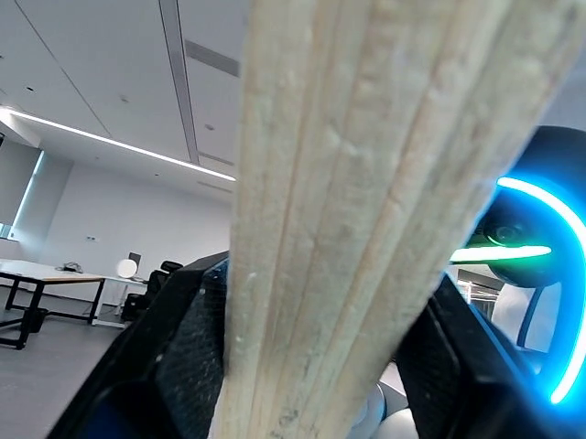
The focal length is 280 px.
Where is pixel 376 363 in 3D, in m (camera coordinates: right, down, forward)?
(0.019, 0.032, 0.070)

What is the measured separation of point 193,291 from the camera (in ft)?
0.204

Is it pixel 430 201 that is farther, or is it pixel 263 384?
pixel 263 384

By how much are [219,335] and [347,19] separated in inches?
2.82

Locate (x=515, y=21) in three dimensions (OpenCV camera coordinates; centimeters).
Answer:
(3.3, -3.4, 4.3)

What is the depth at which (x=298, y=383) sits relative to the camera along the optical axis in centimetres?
7.5

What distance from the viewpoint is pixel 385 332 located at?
65 millimetres

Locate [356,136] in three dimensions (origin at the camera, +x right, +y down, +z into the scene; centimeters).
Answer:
(1.0, -1.9, 5.3)

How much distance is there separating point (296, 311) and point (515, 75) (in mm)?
61

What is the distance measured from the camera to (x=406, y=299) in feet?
0.201

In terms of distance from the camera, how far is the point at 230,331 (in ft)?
0.227

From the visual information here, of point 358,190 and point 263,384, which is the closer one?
point 358,190

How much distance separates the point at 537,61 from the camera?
0.149 feet

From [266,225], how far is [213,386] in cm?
4.6

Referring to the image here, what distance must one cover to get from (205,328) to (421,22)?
0.072m

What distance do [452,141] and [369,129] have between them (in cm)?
1.5

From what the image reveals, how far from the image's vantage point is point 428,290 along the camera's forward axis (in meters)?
0.061

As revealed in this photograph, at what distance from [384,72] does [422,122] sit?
0.035 feet

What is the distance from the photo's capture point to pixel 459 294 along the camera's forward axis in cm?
6.3

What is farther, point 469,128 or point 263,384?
point 263,384

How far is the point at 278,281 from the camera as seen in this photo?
0.203ft
